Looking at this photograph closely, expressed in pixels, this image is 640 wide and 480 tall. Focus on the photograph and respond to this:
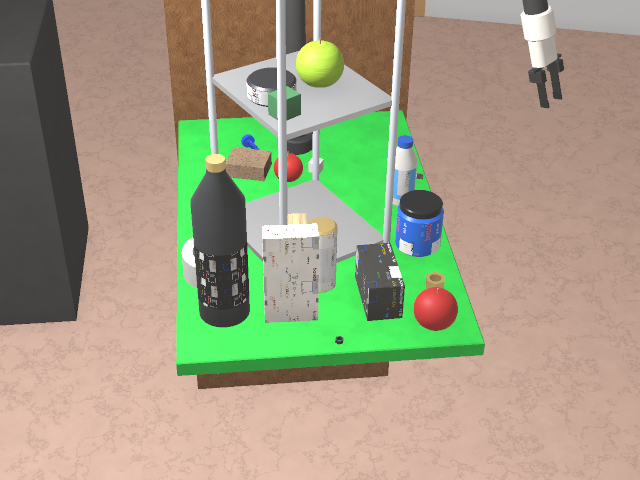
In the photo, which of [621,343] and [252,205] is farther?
[621,343]

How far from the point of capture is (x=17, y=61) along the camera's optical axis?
97.68 inches

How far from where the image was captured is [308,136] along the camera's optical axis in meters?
2.136

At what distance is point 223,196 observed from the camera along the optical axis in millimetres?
1553

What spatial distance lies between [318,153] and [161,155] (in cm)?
184.1

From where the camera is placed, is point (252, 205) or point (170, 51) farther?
point (170, 51)

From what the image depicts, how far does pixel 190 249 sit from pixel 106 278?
4.714 feet

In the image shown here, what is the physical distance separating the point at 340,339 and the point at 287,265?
158mm

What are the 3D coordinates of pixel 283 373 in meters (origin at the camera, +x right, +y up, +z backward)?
(-0.102, -0.372, -2.766)

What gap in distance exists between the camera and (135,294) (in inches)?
121.71

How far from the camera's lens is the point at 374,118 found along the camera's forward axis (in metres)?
2.271

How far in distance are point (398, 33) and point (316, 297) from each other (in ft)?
1.505

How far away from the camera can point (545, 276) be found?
3185 millimetres

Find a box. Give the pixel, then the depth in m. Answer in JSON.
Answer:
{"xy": [249, 163], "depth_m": 2.050}

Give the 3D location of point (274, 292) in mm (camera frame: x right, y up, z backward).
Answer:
(-76, -88, -1666)

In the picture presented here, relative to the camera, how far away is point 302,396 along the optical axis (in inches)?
108.21

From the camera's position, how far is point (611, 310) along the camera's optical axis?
10.021 ft

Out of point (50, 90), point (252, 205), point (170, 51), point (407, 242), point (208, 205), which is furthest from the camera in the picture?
point (50, 90)
